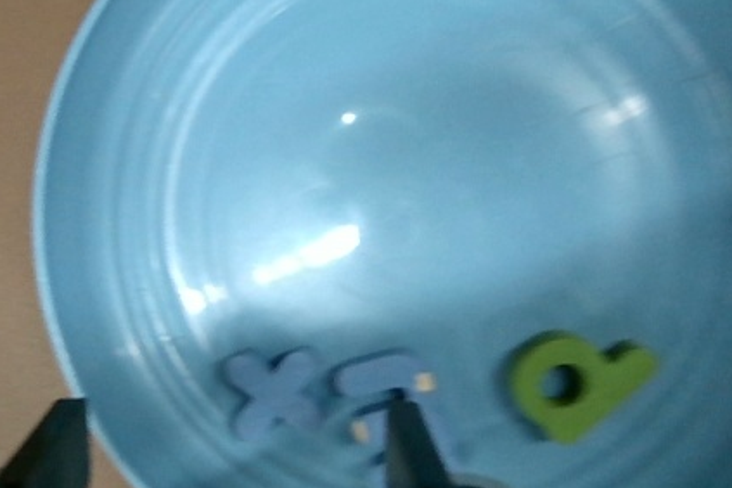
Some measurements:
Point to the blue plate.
(445, 87)
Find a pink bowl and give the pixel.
not visible
